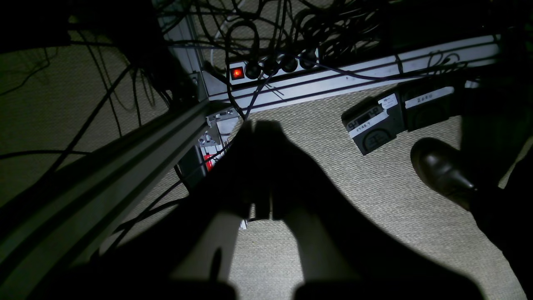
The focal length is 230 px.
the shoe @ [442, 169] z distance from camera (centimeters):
61.6
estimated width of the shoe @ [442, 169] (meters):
0.129
